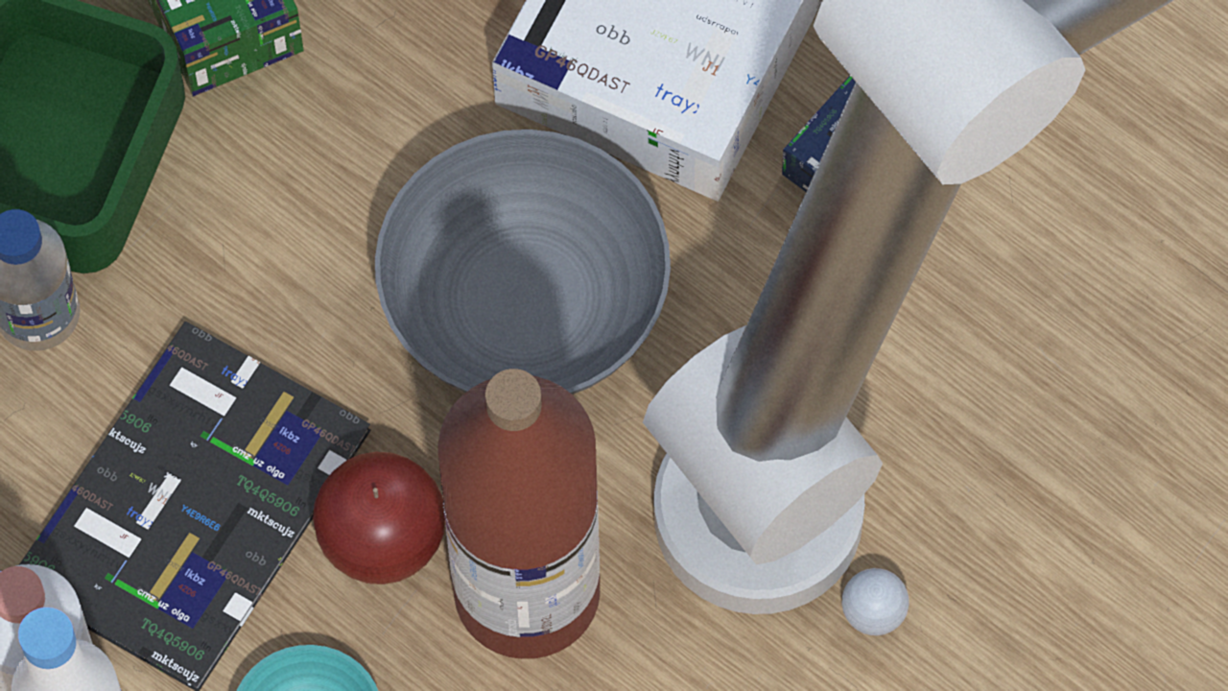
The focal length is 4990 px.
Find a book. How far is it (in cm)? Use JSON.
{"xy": [194, 503], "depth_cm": 300.1}
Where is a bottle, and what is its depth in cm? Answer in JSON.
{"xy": [35, 284], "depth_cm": 297.2}
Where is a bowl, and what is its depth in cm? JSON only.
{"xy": [522, 261], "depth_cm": 306.8}
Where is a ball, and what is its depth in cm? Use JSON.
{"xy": [875, 602], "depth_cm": 294.4}
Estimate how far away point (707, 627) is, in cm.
298.0
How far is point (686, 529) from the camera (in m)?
2.967
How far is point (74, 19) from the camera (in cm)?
309.1
